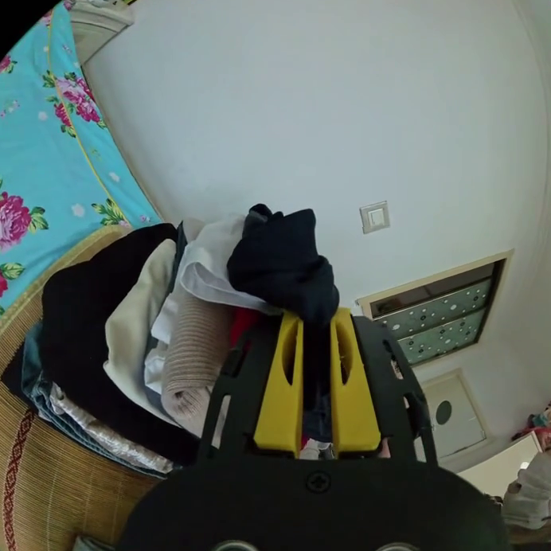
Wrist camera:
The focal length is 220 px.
Q1. Please give distance of the surface at (443,381) from the surface at (431,302). (in feet) Return JSON.
A1. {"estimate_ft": 4.8}

Q2. Can you tell how far the surface at (258,137) is from the camera (feet)? Return JSON.
A2. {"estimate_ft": 3.7}

Q3. what depth is the surface at (443,381) at
(in feet) Return JSON.
A3. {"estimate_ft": 7.5}

